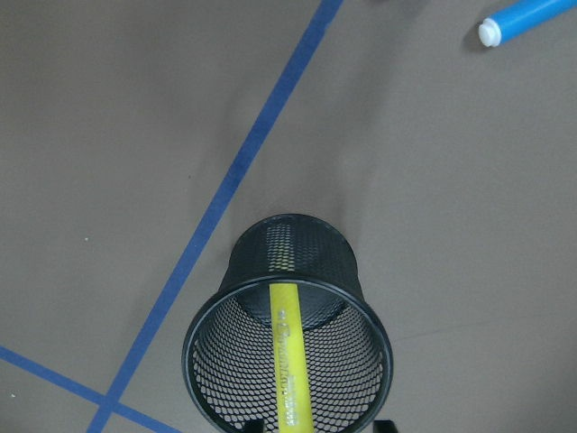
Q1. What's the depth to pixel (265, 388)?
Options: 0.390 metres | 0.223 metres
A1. 0.223 metres

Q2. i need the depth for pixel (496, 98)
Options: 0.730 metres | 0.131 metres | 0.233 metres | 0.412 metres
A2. 0.233 metres

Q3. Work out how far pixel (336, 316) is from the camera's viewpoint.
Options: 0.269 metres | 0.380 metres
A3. 0.269 metres

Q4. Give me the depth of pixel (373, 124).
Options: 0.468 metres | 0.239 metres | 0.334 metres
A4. 0.239 metres

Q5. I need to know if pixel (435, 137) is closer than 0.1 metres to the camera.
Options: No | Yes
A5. No

